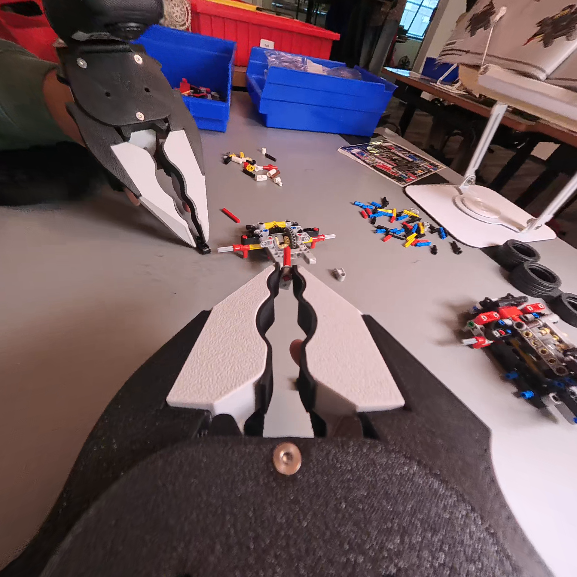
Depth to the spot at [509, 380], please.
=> 0.213 m
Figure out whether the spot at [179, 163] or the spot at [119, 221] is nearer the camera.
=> the spot at [179, 163]
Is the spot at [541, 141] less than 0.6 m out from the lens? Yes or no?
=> no
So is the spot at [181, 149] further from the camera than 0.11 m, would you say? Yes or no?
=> yes
